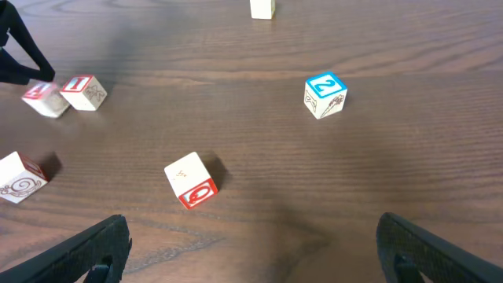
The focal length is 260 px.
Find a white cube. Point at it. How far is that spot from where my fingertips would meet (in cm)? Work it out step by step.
Where the fingertips would meet: pixel (248, 234), depth ≈ 9.5 cm
White cube: pixel (325, 93), depth ≈ 23.7 cm
Ahead = object depth - fingertip depth = 23.7 - 9.5 = 14.2 cm
Right of the fingertips ≈ 7.1 cm
Down from the fingertips ≈ -7.9 cm
Straight-line distance = √(ahead² + right² + down²) = √(14.2² + 7.1² + (-7.9)²) = 17.7 cm
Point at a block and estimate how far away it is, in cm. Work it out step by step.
Pixel: (189, 178)
Edge pixels: (178, 159), (202, 202)
Size in pixels = √((202 - 178)² + (202 - 159)²) = 49 px
True size ≈ 4.1 cm
Distance from the camera = focal length · true size / size in pixels = 260 · 4.1 / 49 = 21.8 cm
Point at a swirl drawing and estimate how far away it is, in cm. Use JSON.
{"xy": [25, 185], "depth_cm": 23.4}
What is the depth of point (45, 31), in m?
0.435
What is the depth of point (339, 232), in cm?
19.4
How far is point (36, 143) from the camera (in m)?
0.283
